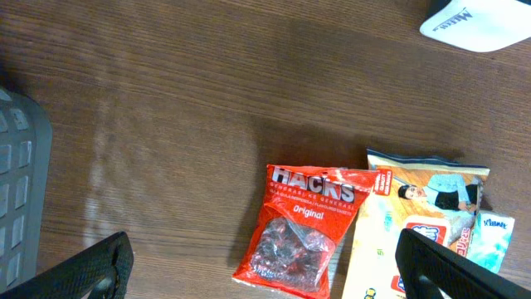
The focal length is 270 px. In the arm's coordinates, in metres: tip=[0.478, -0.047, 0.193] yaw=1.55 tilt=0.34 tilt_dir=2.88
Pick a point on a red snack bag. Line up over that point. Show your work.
Red snack bag: pixel (316, 195)
Spot straight below the gripper: (250, 157)
Offset right in the picture ≈ 0.068 m
Offset up in the picture ≈ -0.035 m
Picture right, in the arm's axes = (cos(yaw), sin(yaw)) = (cos(1.55), sin(1.55)) = (0.021, 1.000)
Picture up, in the arm's axes = (-sin(yaw), cos(yaw)) = (-1.000, 0.021)
Move = offset right * picture right + offset up * picture up = 0.068 * (0.021, 1.000) + (-0.035) * (-1.000, 0.021) = (0.036, 0.067) m
Target = tip + move = (0.478, -0.047) + (0.036, 0.067) = (0.514, 0.020) m
Length of the move = sqrt(0.036^2 + 0.067^2) = 0.076 m
Lined up before moving (within 0.02 m)? 0.076 >= 0.02, so no
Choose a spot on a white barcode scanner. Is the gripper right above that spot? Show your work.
White barcode scanner: pixel (479, 25)
Spot straight below the gripper: (250, 157)
Offset right in the picture ≈ 0.211 m
Offset up in the picture ≈ 0.132 m
Picture right, in the arm's axes = (cos(yaw), sin(yaw)) = (cos(1.55), sin(1.55)) = (0.021, 1.000)
Picture up, in the arm's axes = (-sin(yaw), cos(yaw)) = (-1.000, 0.021)
Move = offset right * picture right + offset up * picture up = 0.211 * (0.021, 1.000) + 0.132 * (-1.000, 0.021) = (-0.128, 0.214) m
Target = tip + move = (0.478, -0.047) + (-0.128, 0.214) = (0.350, 0.167) m
Length of the move = sqrt((-0.128)^2 + 0.214^2) = 0.249 m
Lined up (within 0.02 m)? 0.249 >= 0.02, so no
